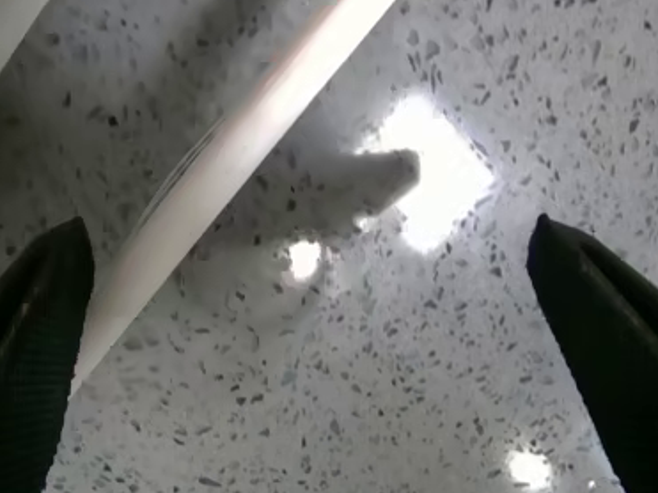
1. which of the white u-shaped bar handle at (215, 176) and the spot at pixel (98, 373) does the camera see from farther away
The spot at pixel (98, 373)
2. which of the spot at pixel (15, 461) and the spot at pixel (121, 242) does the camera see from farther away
The spot at pixel (121, 242)
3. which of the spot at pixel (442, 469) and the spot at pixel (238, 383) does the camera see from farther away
The spot at pixel (442, 469)
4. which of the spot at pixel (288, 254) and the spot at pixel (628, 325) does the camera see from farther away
The spot at pixel (288, 254)
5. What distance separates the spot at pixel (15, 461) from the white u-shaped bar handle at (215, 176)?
2.4in
